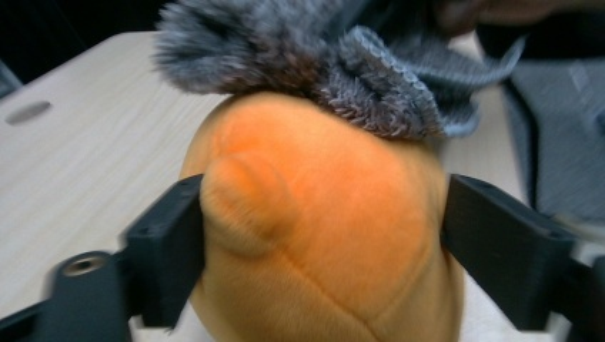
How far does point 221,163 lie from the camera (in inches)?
3.04

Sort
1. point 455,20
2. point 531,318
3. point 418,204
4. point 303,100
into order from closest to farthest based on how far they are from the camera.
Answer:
point 531,318, point 418,204, point 303,100, point 455,20

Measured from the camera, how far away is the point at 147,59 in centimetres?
44.6

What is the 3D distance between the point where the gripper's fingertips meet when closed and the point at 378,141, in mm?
26

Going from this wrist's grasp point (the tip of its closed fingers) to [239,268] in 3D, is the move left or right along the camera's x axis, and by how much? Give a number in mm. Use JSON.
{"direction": "left", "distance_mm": 25}

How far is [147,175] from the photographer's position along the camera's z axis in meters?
0.256

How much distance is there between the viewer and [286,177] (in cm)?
7.8

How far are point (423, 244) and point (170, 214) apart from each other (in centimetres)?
6.3

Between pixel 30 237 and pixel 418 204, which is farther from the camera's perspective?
pixel 30 237

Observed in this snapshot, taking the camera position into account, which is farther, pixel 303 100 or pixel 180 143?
pixel 180 143

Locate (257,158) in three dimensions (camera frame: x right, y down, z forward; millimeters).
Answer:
(-11, -3, 77)

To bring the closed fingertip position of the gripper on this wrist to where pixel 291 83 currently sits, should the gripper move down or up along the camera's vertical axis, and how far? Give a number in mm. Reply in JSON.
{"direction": "up", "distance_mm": 38}

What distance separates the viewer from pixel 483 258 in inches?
3.02

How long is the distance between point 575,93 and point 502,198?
1616 mm

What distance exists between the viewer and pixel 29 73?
5.297ft

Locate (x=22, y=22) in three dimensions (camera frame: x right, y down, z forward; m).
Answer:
(-1.391, -0.741, 1.530)

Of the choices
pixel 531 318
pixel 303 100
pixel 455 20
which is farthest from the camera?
pixel 455 20

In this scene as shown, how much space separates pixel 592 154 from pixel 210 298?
1375 millimetres

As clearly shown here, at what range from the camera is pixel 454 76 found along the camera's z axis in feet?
0.407

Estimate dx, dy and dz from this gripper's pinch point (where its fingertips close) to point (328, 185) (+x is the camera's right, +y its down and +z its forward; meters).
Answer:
(-0.003, -0.004, -0.035)

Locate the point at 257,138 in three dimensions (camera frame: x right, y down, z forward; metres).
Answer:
(-0.014, -0.010, 0.098)

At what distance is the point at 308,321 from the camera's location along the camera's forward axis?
0.074 m

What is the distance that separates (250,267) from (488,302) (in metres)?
0.132

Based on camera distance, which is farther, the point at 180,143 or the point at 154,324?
the point at 180,143

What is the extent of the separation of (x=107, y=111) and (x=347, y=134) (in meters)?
0.346

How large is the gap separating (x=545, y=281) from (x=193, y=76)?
0.366ft

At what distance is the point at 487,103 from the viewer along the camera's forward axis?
0.262 metres
